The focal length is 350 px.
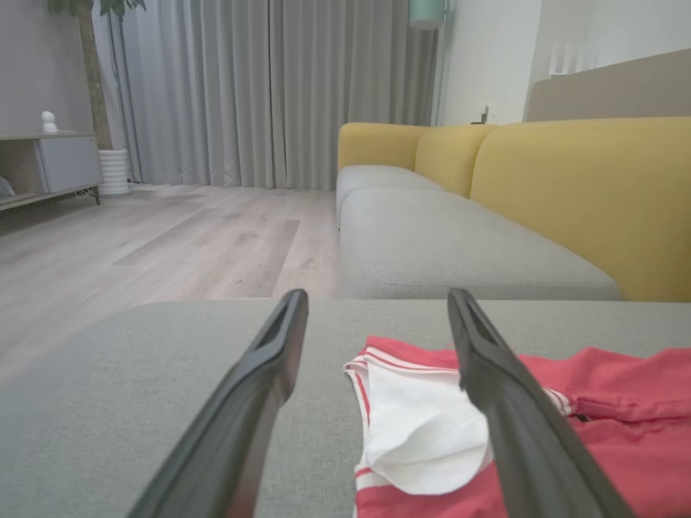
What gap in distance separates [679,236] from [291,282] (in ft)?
3.992

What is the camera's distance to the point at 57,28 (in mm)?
2605

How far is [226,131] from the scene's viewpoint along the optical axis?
3.549 metres

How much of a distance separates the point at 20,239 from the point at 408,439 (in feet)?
7.857

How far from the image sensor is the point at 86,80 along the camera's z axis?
2910mm

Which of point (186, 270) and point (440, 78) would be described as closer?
point (186, 270)

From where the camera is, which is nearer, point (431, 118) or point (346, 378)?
point (346, 378)

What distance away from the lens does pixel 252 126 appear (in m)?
3.545

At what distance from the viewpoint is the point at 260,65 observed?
11.081 feet

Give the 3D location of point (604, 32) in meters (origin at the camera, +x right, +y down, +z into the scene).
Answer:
(1.200, -1.065, 1.524)

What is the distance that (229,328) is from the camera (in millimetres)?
404

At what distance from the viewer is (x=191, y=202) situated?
2888mm

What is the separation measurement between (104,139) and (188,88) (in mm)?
921

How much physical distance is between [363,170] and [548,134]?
4.522ft

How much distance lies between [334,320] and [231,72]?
3.629m

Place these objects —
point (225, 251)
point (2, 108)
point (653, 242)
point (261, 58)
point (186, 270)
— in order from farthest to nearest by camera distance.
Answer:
point (261, 58) → point (2, 108) → point (225, 251) → point (186, 270) → point (653, 242)

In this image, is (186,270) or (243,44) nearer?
(186,270)

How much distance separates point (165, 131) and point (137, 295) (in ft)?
9.082

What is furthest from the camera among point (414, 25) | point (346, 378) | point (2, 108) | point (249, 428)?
point (414, 25)

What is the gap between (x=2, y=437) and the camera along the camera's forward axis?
262 mm

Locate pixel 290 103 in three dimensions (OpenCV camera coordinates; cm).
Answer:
(-52.5, -149.5, 349.0)

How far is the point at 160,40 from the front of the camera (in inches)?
129.34

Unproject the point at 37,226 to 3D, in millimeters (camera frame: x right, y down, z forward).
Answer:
(-1775, -184, 2117)
